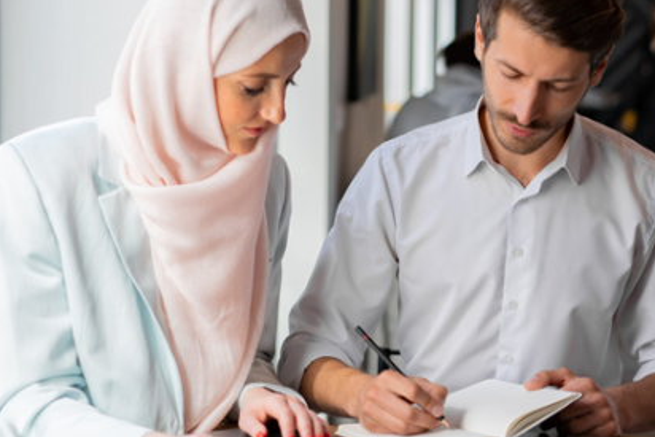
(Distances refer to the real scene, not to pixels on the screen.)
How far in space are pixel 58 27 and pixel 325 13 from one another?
55.1 inches

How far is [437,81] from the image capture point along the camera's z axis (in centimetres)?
376

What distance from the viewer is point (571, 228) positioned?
5.57 feet

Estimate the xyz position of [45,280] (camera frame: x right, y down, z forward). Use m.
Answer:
(-0.38, 0.08, 1.33)

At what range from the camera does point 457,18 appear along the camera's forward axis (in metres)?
11.6

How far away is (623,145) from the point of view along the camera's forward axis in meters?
1.79

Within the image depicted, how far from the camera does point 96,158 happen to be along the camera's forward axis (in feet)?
4.60

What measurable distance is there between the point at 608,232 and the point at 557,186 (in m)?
0.12

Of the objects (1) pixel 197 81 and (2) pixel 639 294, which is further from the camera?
(2) pixel 639 294

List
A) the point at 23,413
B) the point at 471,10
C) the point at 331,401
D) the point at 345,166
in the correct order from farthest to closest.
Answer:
1. the point at 471,10
2. the point at 345,166
3. the point at 331,401
4. the point at 23,413

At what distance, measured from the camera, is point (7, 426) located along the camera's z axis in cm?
130

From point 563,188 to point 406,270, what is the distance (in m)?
0.32

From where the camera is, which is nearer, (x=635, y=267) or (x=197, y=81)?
(x=197, y=81)

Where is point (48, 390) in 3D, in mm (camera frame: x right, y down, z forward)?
(-370, 228, 1316)

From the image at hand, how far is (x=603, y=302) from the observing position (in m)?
1.70

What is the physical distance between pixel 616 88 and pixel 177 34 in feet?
36.3

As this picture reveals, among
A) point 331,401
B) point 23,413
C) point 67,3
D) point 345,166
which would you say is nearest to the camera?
point 23,413

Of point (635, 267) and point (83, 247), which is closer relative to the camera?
point (83, 247)

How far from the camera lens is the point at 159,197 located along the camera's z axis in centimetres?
137

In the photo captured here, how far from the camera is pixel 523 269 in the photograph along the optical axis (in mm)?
1701

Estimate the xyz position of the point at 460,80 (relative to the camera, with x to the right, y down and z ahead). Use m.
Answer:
(0.49, -0.52, 3.65)

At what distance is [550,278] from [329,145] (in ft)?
5.62

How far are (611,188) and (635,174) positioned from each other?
6cm
